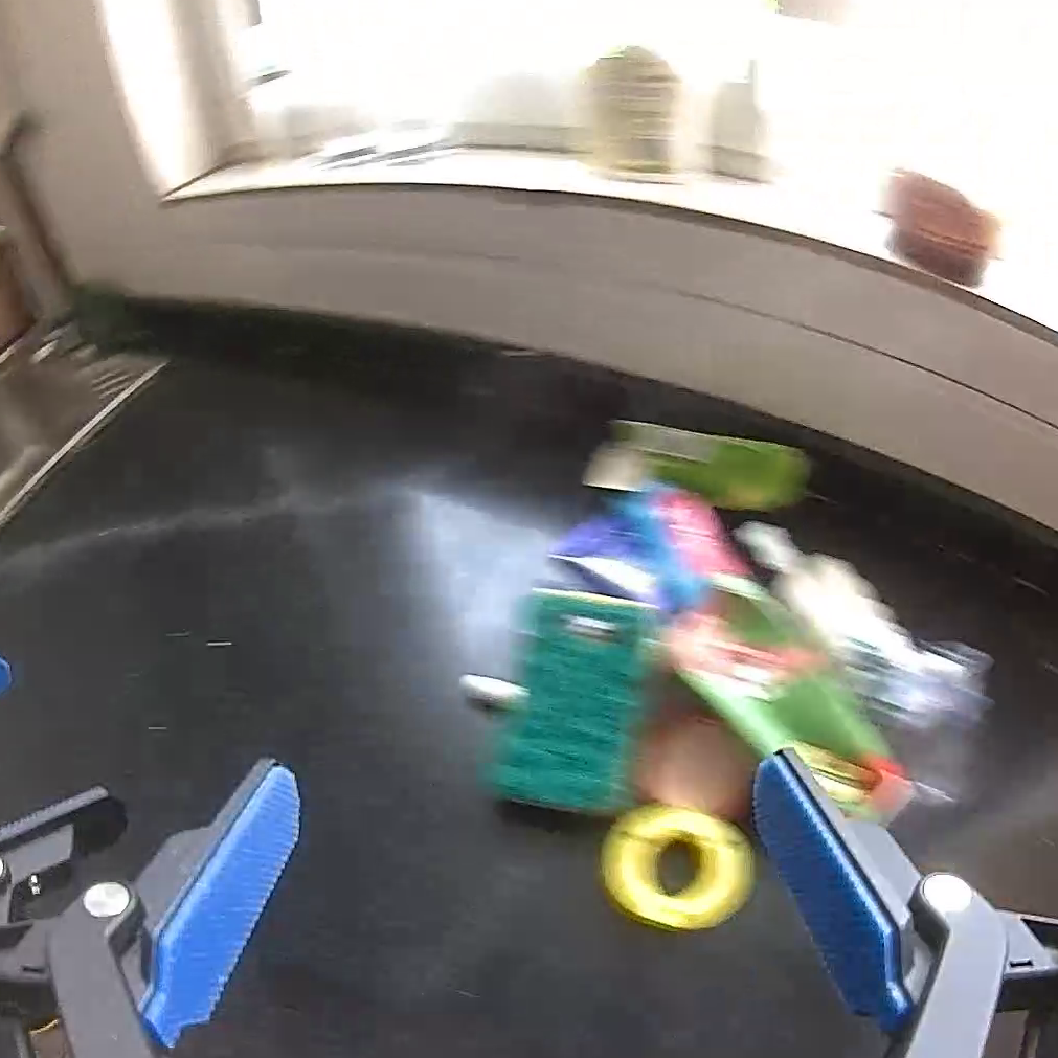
What's the z-distance of the green scouring sponge from the camera (mm)?
Approximately 279 mm
For a 50 mm opening, is the green scouring sponge narrow enough? (Y/N)
N
Quick question, how long is the green scouring sponge (mm)?
Approximately 98 mm
